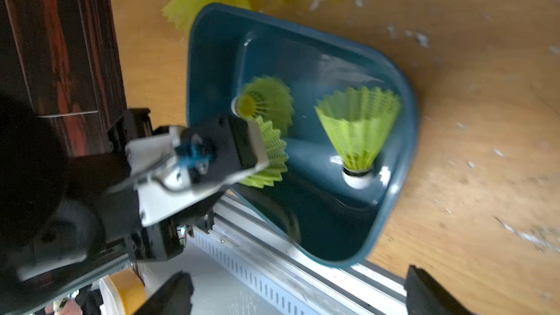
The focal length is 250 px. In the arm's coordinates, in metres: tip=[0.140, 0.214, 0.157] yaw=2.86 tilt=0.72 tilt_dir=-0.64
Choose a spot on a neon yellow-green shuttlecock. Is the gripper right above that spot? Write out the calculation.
Neon yellow-green shuttlecock: at (269, 176)
Spot straight below the gripper: (379, 199)
Error right in the image ~ -0.105 m
Error up in the image ~ -0.013 m (measured parallel to the ground, though from here the point appears above the landing spot)
Image right, in the arm's axes = (cos(yaw), sin(yaw)) = (cos(2.86), sin(2.86)) = (-0.961, 0.278)
Image up, in the arm's axes = (-sin(yaw), cos(yaw)) = (-0.278, -0.961)
Move = error right * image right + error up * image up = -0.105 * (-0.961, 0.278) + (-0.013) * (-0.278, -0.961) = (0.105, -0.017) m
Target = tip + move = (0.140, 0.214) + (0.105, -0.017) = (0.245, 0.197) m
Distance to move = sqrt(0.105**2 + (-0.017)**2) = 0.106 m
Lined up (within 0.02 m)? 0.106 >= 0.02, so no
